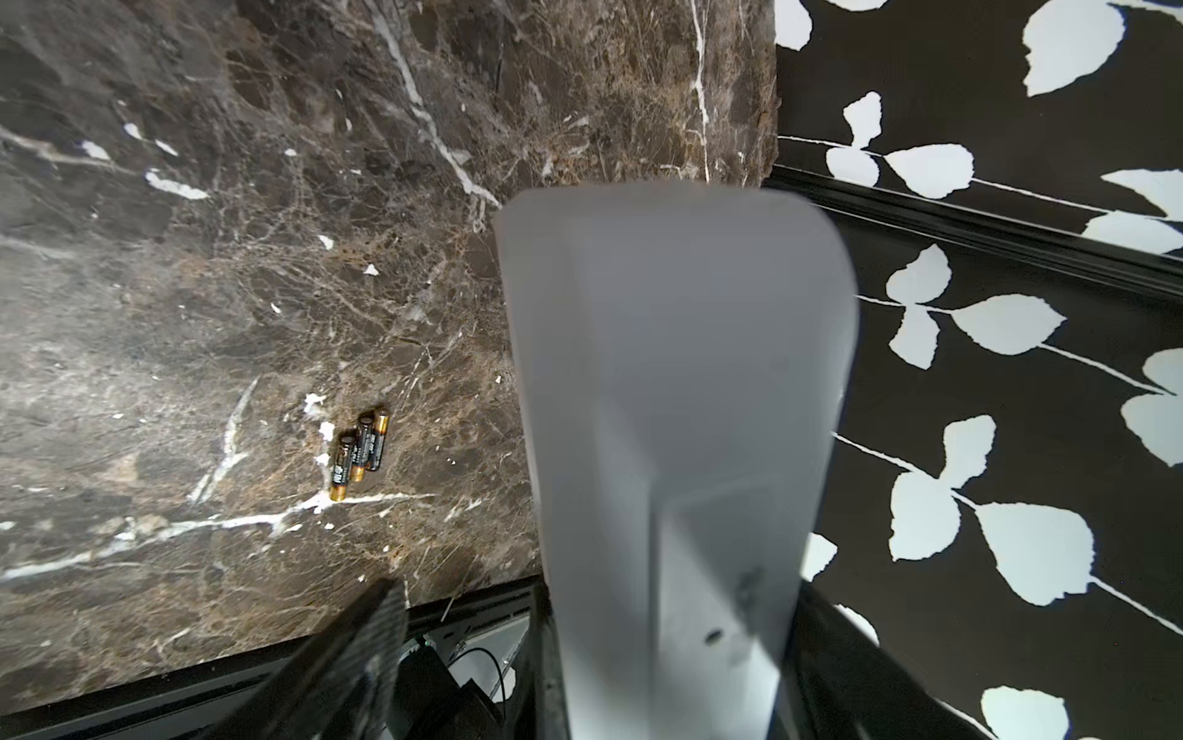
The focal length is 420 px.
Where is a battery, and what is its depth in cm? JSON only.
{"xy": [379, 412], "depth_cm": 28.0}
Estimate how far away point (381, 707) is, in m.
0.09
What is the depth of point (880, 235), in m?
0.63
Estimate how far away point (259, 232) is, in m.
0.19
